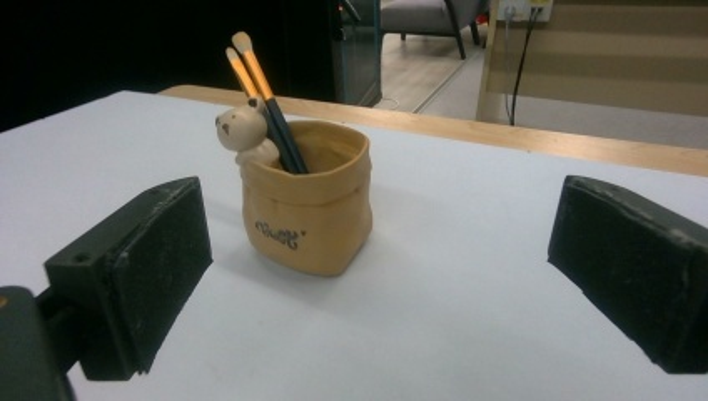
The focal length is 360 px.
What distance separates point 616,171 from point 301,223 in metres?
0.282

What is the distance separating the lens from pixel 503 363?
0.582ft

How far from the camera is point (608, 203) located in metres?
0.075

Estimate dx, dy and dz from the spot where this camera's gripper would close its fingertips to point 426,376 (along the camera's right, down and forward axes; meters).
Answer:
(0.027, 0.079, 0.062)

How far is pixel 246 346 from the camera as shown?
19.4cm

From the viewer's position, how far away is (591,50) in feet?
4.057

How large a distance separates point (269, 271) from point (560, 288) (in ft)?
0.586

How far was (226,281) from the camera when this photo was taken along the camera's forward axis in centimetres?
23.2

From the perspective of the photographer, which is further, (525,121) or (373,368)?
(525,121)

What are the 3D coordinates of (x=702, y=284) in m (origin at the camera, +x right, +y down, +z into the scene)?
(0.057, 0.014, 0.059)

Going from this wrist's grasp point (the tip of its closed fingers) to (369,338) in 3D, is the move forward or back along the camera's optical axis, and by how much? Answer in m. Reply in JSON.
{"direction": "forward", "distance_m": 0.081}

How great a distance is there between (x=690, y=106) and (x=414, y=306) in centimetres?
149.9

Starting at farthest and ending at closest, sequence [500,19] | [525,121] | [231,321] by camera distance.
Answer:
[525,121] → [500,19] → [231,321]

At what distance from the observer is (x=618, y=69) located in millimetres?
1229

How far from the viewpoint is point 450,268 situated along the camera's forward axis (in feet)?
0.760

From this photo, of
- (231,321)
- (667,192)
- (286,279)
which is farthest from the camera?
(667,192)

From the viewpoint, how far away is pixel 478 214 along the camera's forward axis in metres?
0.274

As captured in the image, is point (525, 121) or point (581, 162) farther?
point (525, 121)

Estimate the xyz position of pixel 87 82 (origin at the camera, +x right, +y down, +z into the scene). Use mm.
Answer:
(-832, -368, 1127)

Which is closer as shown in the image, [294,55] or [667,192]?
[667,192]

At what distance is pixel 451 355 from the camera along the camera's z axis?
0.600ft

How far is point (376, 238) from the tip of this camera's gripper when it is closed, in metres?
0.149

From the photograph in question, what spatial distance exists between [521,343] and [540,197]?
140 millimetres

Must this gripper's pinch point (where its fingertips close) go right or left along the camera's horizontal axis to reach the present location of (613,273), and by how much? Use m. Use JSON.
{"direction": "right", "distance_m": 0.046}

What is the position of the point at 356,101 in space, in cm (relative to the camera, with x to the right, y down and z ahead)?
(1.6, -51.7, 189.6)

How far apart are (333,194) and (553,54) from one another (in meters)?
1.413

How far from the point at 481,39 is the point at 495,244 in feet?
12.556
